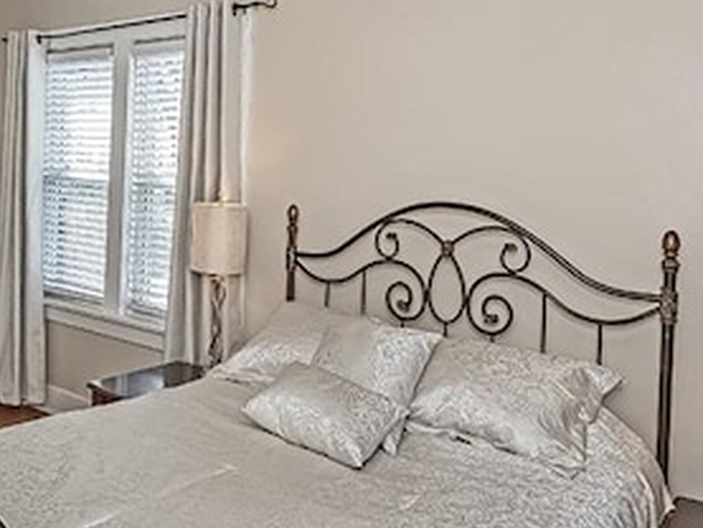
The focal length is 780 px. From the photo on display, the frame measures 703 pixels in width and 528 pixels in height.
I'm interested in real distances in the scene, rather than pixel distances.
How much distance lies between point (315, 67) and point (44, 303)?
234 cm

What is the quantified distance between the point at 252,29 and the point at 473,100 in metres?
1.15

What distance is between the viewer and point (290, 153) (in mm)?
3544

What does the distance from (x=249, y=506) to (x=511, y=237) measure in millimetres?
1524

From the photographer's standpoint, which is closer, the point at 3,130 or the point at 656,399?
the point at 656,399

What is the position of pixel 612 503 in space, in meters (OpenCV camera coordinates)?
(0.66, 0.63, 2.30)

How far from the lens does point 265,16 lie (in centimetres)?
357

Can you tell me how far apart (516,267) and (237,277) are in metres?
1.31

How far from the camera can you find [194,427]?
253 cm

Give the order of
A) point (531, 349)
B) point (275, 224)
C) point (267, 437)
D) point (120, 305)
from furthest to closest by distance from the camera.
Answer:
point (120, 305) → point (275, 224) → point (531, 349) → point (267, 437)

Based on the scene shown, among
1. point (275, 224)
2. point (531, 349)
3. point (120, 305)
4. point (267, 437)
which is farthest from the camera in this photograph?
point (120, 305)

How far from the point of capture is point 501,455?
2.48 metres

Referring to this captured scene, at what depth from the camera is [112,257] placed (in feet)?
14.1

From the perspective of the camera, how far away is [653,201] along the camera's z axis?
110 inches

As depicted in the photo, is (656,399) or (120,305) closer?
(656,399)

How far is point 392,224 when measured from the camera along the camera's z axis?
130 inches

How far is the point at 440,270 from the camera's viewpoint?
126 inches

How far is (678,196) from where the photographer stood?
2749mm

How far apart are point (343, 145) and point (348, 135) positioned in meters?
0.05

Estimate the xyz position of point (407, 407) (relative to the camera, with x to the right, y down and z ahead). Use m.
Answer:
(0.16, 0.46, 2.66)

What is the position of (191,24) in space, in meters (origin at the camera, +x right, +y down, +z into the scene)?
(-0.80, -1.19, 3.72)

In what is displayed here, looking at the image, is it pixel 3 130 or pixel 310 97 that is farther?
pixel 3 130

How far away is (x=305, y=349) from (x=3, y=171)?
105 inches
